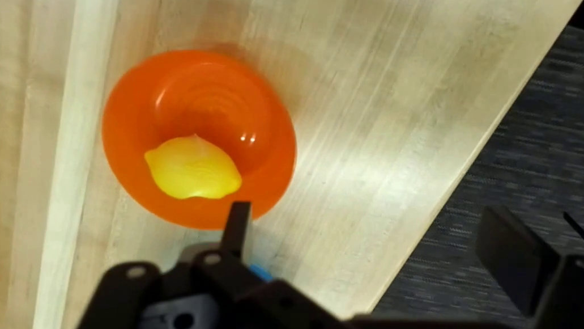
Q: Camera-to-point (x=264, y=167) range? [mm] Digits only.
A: 296
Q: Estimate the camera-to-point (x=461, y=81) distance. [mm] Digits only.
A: 272
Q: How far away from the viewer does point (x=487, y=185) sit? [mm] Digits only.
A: 1480
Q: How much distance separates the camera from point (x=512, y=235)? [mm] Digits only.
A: 137
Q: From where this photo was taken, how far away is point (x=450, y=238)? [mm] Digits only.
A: 1593
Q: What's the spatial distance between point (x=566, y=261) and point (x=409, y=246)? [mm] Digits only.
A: 218
